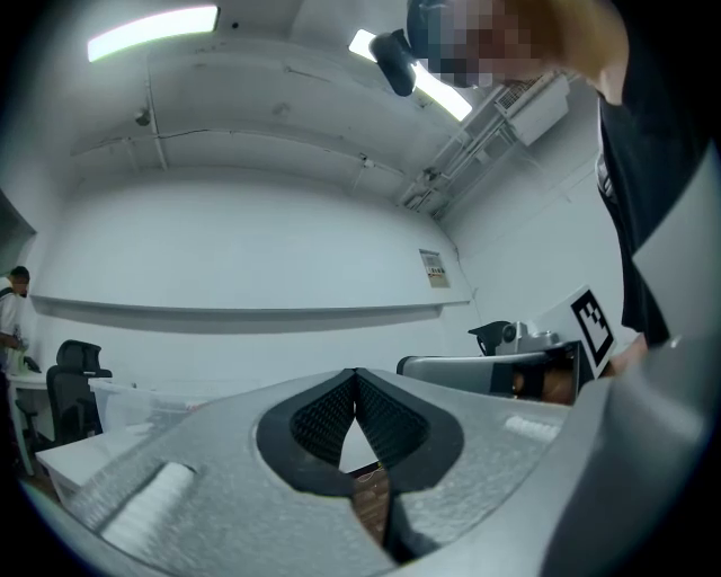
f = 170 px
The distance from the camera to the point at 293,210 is 5 ft.
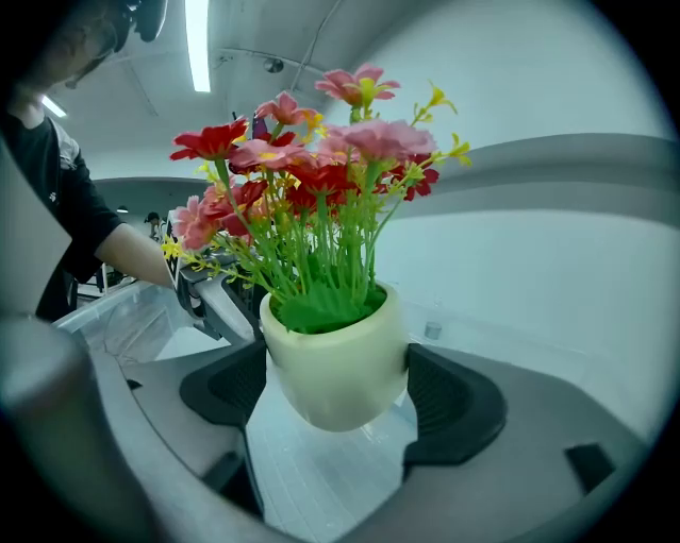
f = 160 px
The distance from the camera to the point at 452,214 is 2 ft.
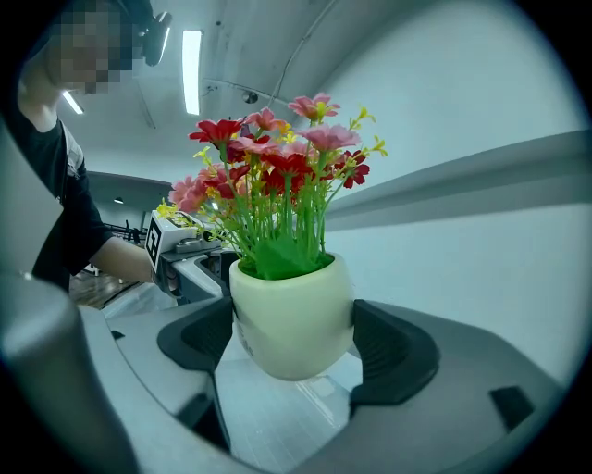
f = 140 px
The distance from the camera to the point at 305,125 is 5 ft.
